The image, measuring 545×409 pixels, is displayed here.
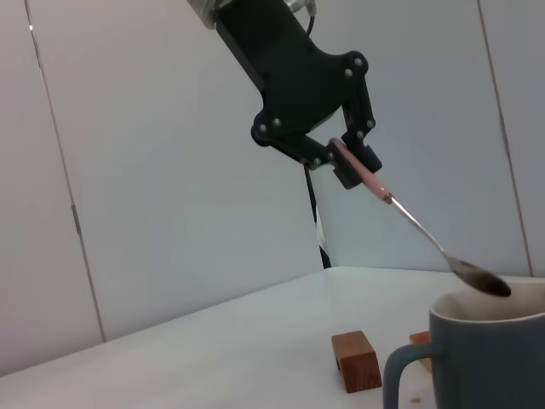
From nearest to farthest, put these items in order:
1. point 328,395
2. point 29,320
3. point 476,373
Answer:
point 476,373, point 328,395, point 29,320

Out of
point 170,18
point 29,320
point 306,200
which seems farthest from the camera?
point 306,200

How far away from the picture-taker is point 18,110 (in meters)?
0.764

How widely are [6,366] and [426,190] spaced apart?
2.154ft

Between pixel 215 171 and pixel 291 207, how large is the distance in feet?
0.534

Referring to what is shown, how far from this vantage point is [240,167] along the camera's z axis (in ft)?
3.010

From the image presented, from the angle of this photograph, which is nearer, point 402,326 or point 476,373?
point 476,373

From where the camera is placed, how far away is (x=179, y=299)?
0.857 meters

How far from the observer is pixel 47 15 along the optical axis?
78.8cm

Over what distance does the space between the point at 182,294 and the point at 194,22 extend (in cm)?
46.3

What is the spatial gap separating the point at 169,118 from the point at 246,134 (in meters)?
0.141

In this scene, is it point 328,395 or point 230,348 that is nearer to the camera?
point 328,395

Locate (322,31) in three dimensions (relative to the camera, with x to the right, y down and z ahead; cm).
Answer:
(7.5, -29.8, 88.4)

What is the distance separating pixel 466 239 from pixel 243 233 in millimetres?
374

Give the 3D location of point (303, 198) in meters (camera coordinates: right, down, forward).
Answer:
(0.048, -0.014, 0.974)

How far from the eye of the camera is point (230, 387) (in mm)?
489

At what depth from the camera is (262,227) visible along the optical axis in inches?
36.72

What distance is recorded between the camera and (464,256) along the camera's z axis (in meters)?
0.740

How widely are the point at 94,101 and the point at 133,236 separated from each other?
21.9 centimetres

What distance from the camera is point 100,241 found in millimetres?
806

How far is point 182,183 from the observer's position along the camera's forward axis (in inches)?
34.19

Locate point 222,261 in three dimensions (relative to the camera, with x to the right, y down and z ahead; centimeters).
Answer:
(-9.7, 9.7, 89.5)
